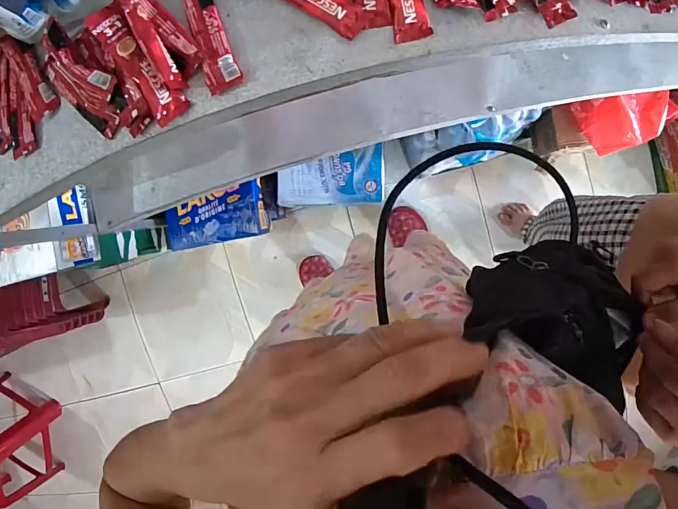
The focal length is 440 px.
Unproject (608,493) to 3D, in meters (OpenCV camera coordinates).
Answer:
(0.103, 0.098, 0.130)

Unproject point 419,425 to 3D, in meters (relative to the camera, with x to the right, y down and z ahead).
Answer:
(0.023, 0.053, 0.126)

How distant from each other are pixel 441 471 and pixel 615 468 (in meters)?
0.076

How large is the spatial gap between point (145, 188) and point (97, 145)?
444 mm

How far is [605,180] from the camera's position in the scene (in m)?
1.276

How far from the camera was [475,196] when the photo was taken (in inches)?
50.81

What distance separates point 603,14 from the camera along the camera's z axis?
0.320 m

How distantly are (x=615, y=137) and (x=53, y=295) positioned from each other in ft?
5.131

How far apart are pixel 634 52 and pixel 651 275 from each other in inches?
28.54

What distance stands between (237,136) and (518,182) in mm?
941

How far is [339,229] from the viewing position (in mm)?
1317

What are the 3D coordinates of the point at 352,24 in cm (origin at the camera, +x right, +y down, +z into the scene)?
(0.4, -19.2, 32.9)

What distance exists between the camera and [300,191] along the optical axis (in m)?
1.087

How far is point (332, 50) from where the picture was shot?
13.38 inches

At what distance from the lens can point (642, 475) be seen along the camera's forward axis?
0.429ft

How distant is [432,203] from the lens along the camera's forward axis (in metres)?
1.259

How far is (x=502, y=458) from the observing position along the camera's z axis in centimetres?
15.6
